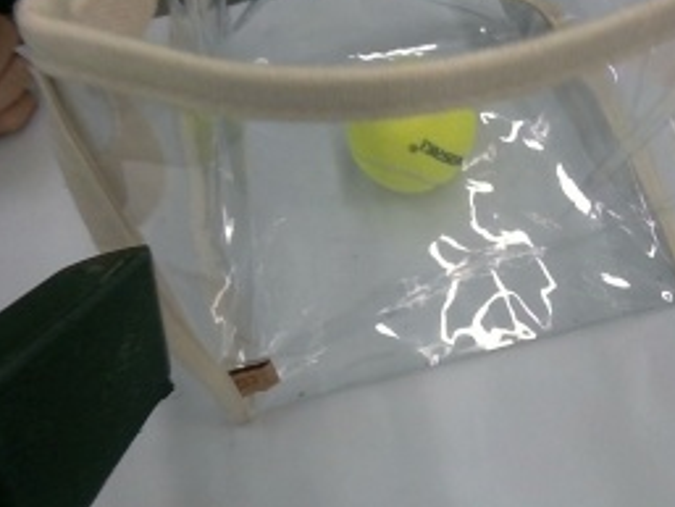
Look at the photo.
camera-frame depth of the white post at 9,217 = not in view
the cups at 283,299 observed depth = no cups in this image
